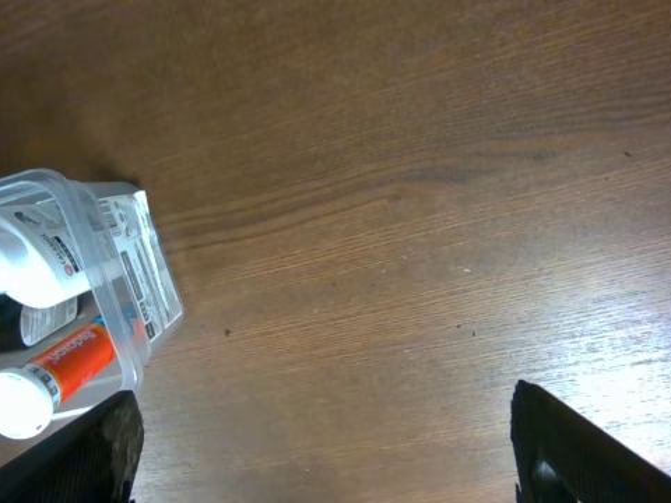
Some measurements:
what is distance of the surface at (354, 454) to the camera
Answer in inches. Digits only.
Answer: 13.6
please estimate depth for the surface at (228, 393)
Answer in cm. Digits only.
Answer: 34.2
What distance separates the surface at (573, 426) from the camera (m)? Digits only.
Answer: 0.075
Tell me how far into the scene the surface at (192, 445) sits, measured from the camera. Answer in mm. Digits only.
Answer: 354
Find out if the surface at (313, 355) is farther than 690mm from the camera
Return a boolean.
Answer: False
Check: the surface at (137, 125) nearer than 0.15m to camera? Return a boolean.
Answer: False
